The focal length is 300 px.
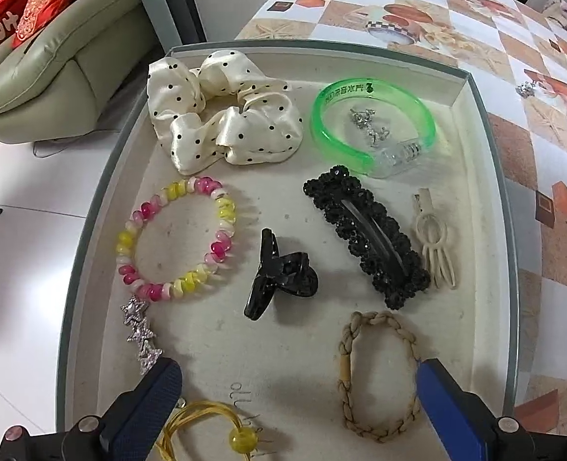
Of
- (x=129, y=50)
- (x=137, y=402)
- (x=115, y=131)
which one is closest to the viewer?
(x=137, y=402)

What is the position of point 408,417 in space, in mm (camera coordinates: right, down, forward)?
(59, 87, 114)

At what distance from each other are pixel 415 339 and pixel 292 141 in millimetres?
125

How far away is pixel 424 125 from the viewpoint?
0.553 ft

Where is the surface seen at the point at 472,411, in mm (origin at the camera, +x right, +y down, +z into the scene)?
(56, 52, 64)

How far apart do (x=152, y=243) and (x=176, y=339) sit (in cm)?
5.5

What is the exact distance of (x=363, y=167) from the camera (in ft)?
0.523

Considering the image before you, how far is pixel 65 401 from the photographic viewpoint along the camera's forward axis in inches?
4.02

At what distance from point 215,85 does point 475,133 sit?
0.162 meters

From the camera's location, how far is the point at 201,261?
5.97 inches

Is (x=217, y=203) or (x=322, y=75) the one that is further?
(x=322, y=75)

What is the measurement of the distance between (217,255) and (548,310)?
20.2 cm

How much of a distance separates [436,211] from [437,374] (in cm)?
9.8

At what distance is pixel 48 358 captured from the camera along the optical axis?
0.687 metres

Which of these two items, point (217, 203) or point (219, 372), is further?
point (217, 203)

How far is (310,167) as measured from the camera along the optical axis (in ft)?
0.554

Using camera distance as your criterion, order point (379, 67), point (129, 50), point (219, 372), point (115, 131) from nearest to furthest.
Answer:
point (219, 372) < point (379, 67) < point (129, 50) < point (115, 131)

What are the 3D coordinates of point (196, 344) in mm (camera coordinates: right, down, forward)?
(-43, 54, 135)

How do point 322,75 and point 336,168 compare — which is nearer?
point 336,168

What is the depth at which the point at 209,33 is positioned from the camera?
0.886m

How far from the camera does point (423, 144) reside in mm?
158

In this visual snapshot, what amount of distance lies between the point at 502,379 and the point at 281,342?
10.8 centimetres

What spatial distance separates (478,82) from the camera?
20.4 centimetres
